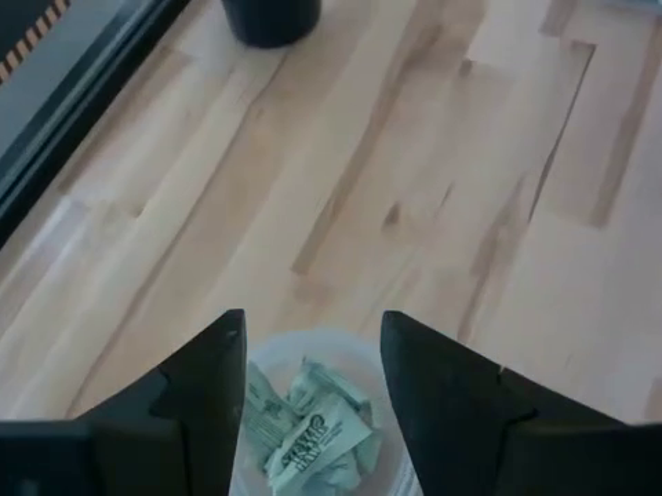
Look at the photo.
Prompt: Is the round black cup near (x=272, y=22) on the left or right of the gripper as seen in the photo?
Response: left

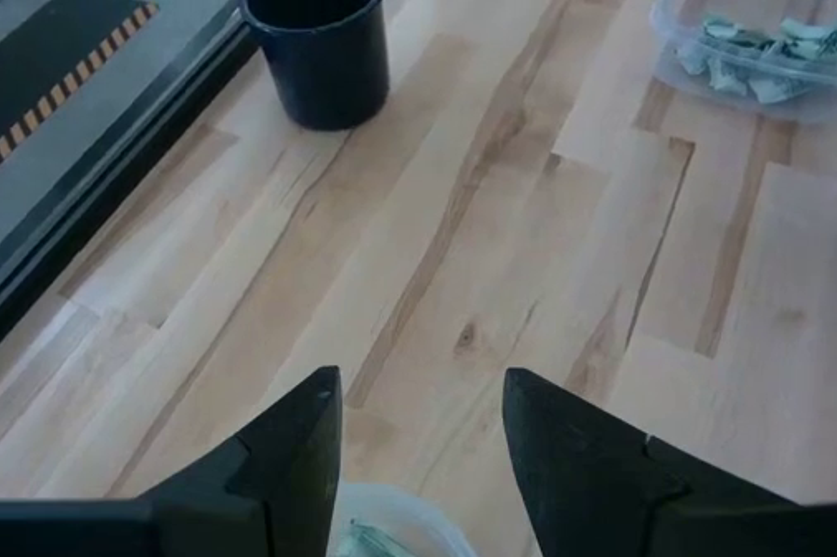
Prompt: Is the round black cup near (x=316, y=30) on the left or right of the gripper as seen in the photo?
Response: left

